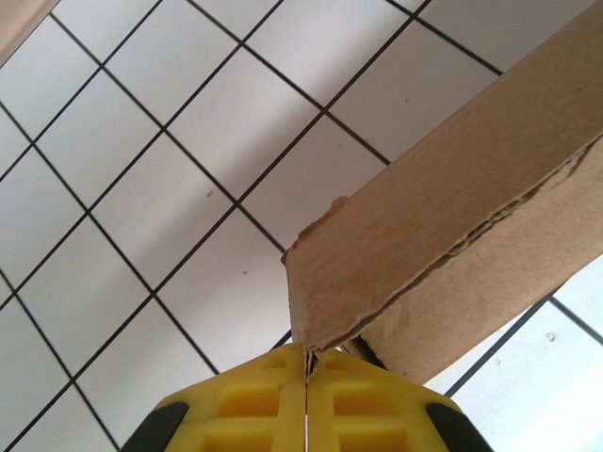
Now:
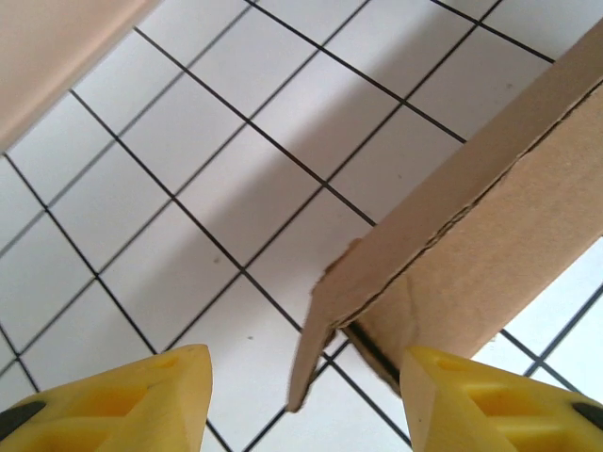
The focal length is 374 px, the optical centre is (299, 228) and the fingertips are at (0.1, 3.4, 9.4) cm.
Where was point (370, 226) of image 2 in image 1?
[373, 156]
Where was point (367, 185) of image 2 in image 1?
[370, 112]
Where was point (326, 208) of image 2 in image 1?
[324, 137]
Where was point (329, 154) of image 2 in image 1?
[329, 79]
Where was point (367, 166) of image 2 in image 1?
[371, 90]
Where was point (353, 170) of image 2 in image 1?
[355, 95]
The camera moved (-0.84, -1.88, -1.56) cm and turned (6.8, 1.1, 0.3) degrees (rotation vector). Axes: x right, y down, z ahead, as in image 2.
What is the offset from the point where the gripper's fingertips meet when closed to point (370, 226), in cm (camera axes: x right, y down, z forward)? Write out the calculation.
In image 1: (373, 156)
Lens distortion: small
Without the rotation = (373, 156) rotated by (-6.8, -1.1, -0.3) degrees = (364, 201)
Disparity in y = 201 - 226 = -25 px
Pixels from centre = 201 - 228 = -27 px
Depth = (focal length × move down - pixels from centre × move ahead) / disparity = (374 × (-1.88) - (-27) × (-1.56)) / (-25) = (-703.12 - 42.12) / (-25) = -745.24 / (-25) = 29.8 cm
Right of the camera = (x - centre x) × depth / focal length = (370 - 299) × 29.8 / 374 = 5.7 cm
Down from the camera = (y - centre y) × depth / focal length = (226 - 228) × 29.8 / 374 = -0.2 cm
From the fingertips = (right, down, depth) - fingertips = (5.7, -0.2, 29.8) - (0.1, 3.4, 9.4) = (5.6, -3.6, 20.4) cm
Between the fingers? no
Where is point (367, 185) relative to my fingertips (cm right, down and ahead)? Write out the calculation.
In image 1: (370, 112)
Lens distortion: small
Without the rotation = (370, 112) rotated by (-6.8, -1.1, -0.3) degrees = (360, 159)
Disparity in y = 159 - 185 = -26 px
Pixels from centre = 159 - 228 = -69 px
Depth = (focal length × move down - pixels from centre × move ahead) / disparity = (374 × (-1.88) - (-69) × (-1.56)) / (-26) = (-703.12 - 107.64) / (-26) = -810.76 / (-26) = 31.2 cm
Right of the camera = (x - centre x) × depth / focal length = (367 - 299) × 31.2 / 374 = 5.7 cm
Down from the camera = (y - centre y) × depth / focal length = (185 - 228) × 31.2 / 374 = -3.6 cm
From the fingertips = (right, down, depth) - fingertips = (5.7, -3.6, 31.2) - (0.1, 3.4, 9.4) = (5.6, -7.0, 21.8) cm
Between the fingers? no
